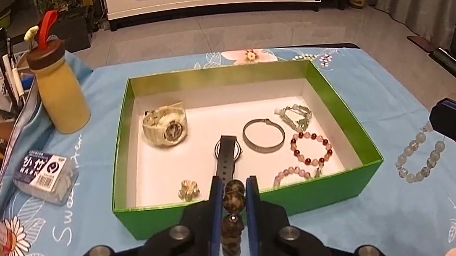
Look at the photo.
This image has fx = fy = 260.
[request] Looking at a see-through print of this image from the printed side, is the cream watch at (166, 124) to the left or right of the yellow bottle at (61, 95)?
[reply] right
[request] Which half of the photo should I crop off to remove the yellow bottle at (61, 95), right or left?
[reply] left
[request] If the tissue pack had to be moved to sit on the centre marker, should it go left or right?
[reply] right
